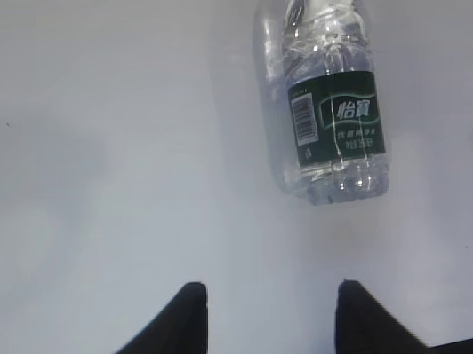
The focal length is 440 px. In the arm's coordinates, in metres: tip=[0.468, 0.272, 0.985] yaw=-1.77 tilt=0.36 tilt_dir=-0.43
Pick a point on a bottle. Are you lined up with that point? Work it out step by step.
Bottle: pixel (328, 64)
Spot straight below the gripper: (245, 236)
Error right in the picture ≈ 0.049 m
Error up in the picture ≈ 0.115 m
Picture right, in the arm's axes = (cos(yaw), sin(yaw)) = (cos(-1.77), sin(-1.77)) = (-0.198, -0.980)
Picture up, in the arm's axes = (-sin(yaw), cos(yaw)) = (0.980, -0.198)
Move = error right × picture right + error up × picture up = 0.049 × (-0.198, -0.980) + 0.115 × (0.980, -0.198) = (0.103, -0.071) m
New position = tip + move = (0.468, 0.272) + (0.103, -0.071) = (0.571, 0.201) m
Distance to move = √(0.103² + (-0.071)²) = 0.125 m
Lined up (within 0.02 m)? 0.125 ≥ 0.02, so no
